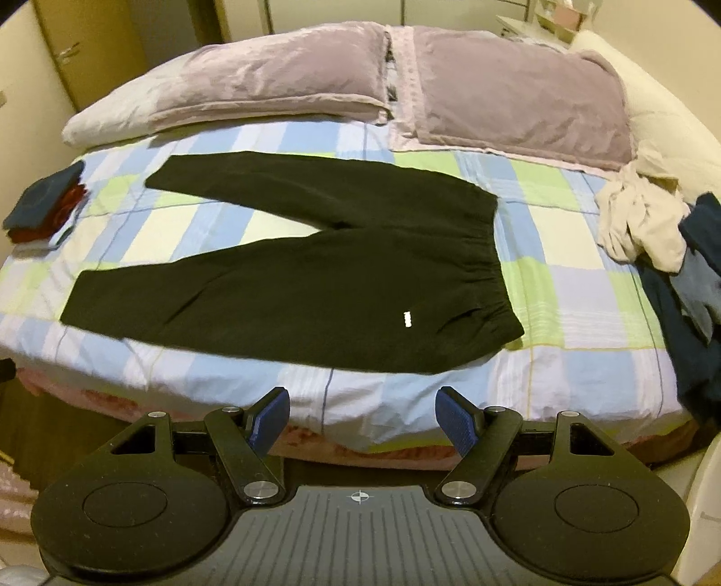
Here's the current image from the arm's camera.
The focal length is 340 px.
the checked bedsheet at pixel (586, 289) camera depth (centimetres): 52.1
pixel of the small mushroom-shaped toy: not in this picture
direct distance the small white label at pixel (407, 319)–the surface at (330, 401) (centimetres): 16.1
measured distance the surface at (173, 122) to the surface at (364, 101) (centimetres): 59.5
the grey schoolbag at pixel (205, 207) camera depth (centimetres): not in the image
